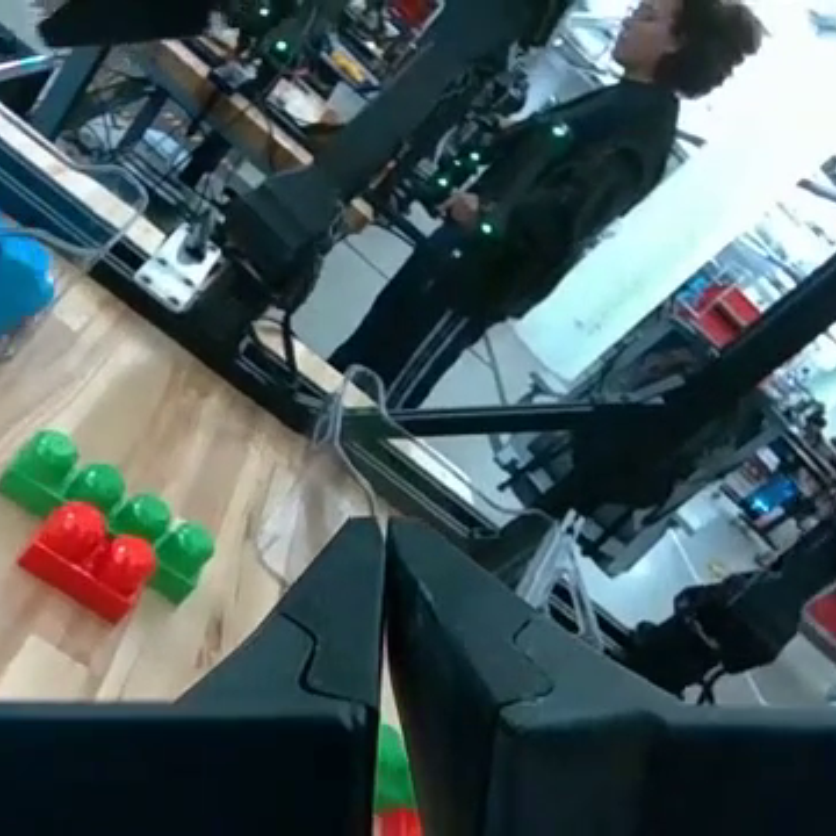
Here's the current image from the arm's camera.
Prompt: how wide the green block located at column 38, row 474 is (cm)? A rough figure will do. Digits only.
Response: 3

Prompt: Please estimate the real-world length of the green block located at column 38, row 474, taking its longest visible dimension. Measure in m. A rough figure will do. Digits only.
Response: 0.05

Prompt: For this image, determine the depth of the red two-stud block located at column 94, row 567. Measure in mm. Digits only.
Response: 395

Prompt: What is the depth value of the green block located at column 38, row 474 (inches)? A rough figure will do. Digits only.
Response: 16

